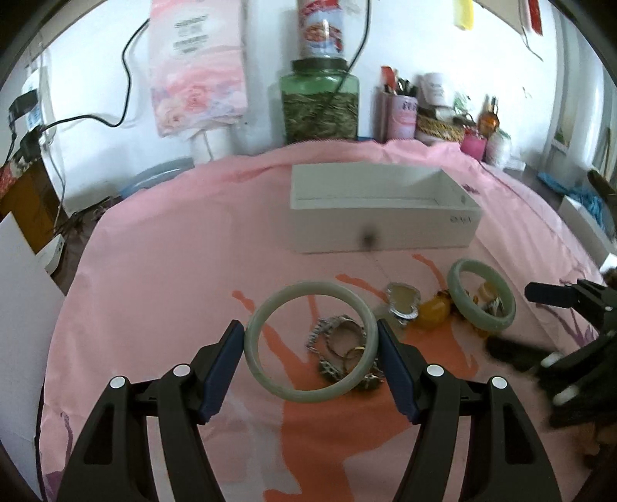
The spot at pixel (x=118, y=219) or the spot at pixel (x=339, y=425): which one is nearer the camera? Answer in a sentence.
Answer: Between the spot at pixel (x=118, y=219) and the spot at pixel (x=339, y=425), the one closer to the camera is the spot at pixel (x=339, y=425).
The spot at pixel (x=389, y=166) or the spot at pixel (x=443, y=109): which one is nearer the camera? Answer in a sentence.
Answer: Between the spot at pixel (x=389, y=166) and the spot at pixel (x=443, y=109), the one closer to the camera is the spot at pixel (x=389, y=166).
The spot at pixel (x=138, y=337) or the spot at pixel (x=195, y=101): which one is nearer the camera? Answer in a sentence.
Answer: Between the spot at pixel (x=138, y=337) and the spot at pixel (x=195, y=101), the one closer to the camera is the spot at pixel (x=138, y=337).
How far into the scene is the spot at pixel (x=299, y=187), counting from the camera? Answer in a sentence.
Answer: Looking through the camera, the spot at pixel (x=299, y=187) is about 0.240 m away.
